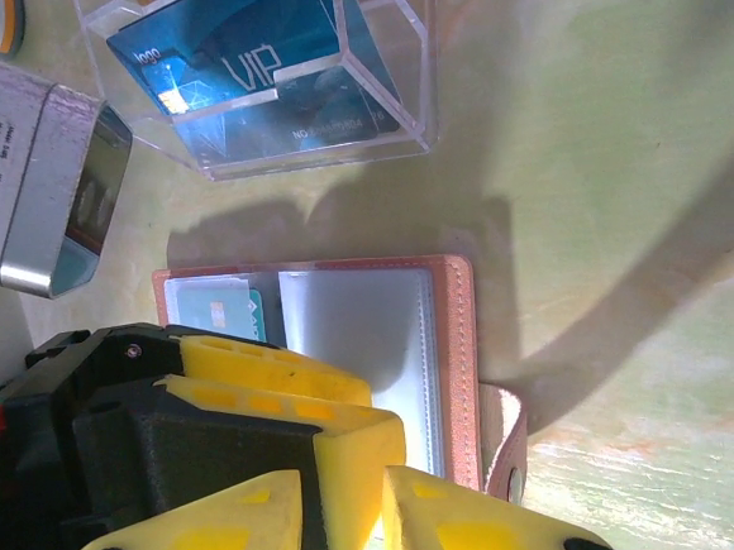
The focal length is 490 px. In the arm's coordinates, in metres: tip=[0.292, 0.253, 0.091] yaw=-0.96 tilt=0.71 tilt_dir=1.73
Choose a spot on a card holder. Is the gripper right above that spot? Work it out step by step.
Card holder: at (449, 362)
Spot straight below the gripper: (375, 467)
Gap right in the image ≈ -0.011 m (measured in the arm's xy plane; from this camera angle, the point appears right of the landing spot)
Gap up in the image ≈ 0.007 m
Image right, in the arm's axes = (cos(yaw), sin(yaw)) = (cos(-0.96), sin(-0.96)) = (0.574, -0.819)
Image up, in the arm's axes = (-sin(yaw), cos(yaw)) = (0.819, 0.574)
Move = gap right × image right + gap up × image up = -0.011 × (0.574, -0.819) + 0.007 × (0.819, 0.574) = (-0.001, 0.013) m
Target = tip + move = (0.292, 0.253) + (-0.001, 0.013) = (0.291, 0.266) m
Distance to move = √((-0.001)² + 0.013²) = 0.013 m
Lined up (within 0.02 m)? 0.013 < 0.02, so yes
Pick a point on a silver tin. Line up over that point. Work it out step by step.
Silver tin: at (19, 172)
Spot straight below the gripper: (375, 467)
Gap right in the image ≈ -0.060 m
Gap up in the image ≈ 0.062 m
Image right, in the arm's axes = (cos(yaw), sin(yaw)) = (cos(-0.96), sin(-0.96)) = (0.574, -0.819)
Image up, in the arm's axes = (-sin(yaw), cos(yaw)) = (0.819, 0.574)
Move = gap right × image right + gap up × image up = -0.060 × (0.574, -0.819) + 0.062 × (0.819, 0.574) = (0.016, 0.085) m
Target = tip + move = (0.292, 0.253) + (0.016, 0.085) = (0.308, 0.338) m
Distance to move = √(0.016² + 0.085²) = 0.086 m
Already lined up (within 0.02 m)? 0.086 ≥ 0.02, so no
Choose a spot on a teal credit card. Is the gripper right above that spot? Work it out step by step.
Teal credit card: at (225, 312)
Spot straight below the gripper: (375, 467)
Gap right in the image ≈ -0.106 m
Gap up in the image ≈ 0.016 m
Image right, in the arm's axes = (cos(yaw), sin(yaw)) = (cos(-0.96), sin(-0.96)) = (0.574, -0.819)
Image up, in the arm's axes = (-sin(yaw), cos(yaw)) = (0.819, 0.574)
Move = gap right × image right + gap up × image up = -0.106 × (0.574, -0.819) + 0.016 × (0.819, 0.574) = (-0.048, 0.096) m
Target = tip + move = (0.292, 0.253) + (-0.048, 0.096) = (0.244, 0.349) m
Distance to move = √((-0.048)² + 0.096²) = 0.107 m
Lined up (within 0.02 m)? 0.107 ≥ 0.02, so no
